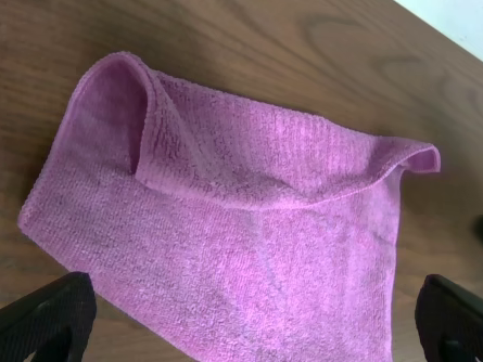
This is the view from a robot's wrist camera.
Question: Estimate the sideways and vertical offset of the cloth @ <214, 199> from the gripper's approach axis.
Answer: Left: 0.9 in, down: 1.6 in

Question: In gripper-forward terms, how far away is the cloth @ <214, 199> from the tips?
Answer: 4.5 in

